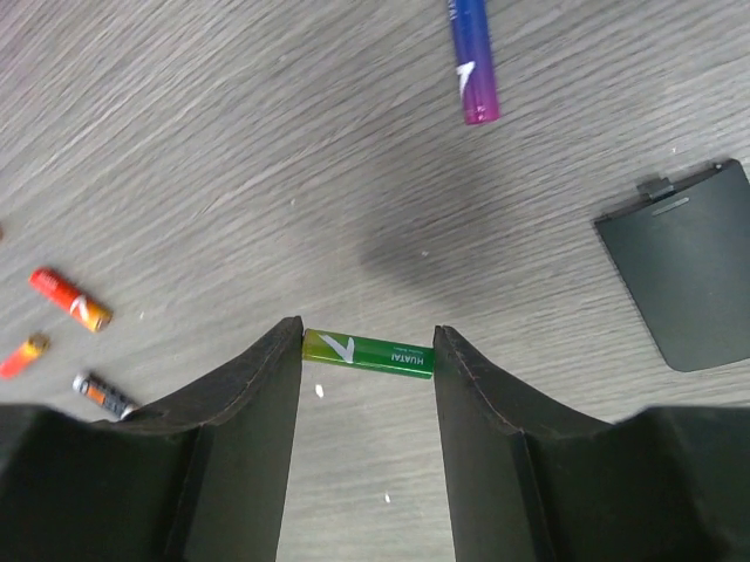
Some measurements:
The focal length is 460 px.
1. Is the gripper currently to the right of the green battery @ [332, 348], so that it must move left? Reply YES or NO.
YES
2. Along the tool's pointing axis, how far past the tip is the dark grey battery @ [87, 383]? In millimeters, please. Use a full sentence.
The forward distance from the fingertips along the approach axis to the dark grey battery @ [87, 383] is 32 mm.
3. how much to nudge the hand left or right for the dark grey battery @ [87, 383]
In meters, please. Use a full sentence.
Compared with the fingertips, the dark grey battery @ [87, 383] sits off to the side by 0.153 m left.
